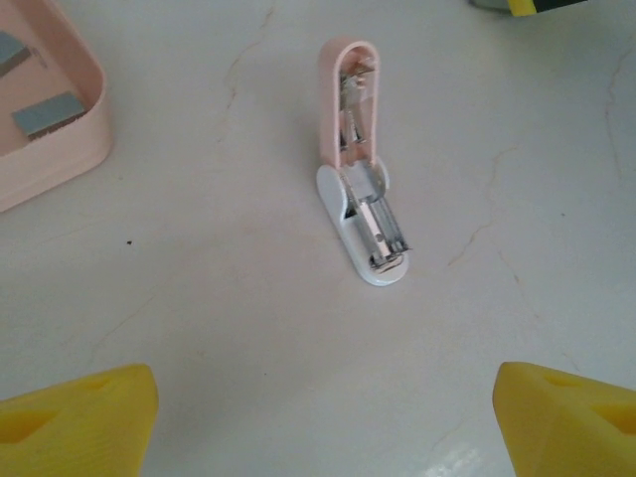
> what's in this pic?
An open mini stapler on a light veined surface, with part of a pink tray of grey blocks to the left and yellow gripper fingers in the bottom corners.
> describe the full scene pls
A small pink and white stapler sits open on a pale surface, with its metal insides showing. At the upper left is part of a pink tray holding grey blocks that look like staple strips. Yellow gripper fingers show in both bottom corners, and a bit of a yellow and black object is cut off at the top right.
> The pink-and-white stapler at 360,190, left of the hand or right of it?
Right
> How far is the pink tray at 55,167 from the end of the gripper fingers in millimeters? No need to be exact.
139 mm
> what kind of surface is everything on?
It's a pale, whitish surface with faint brownish veins, like a marble pattern.
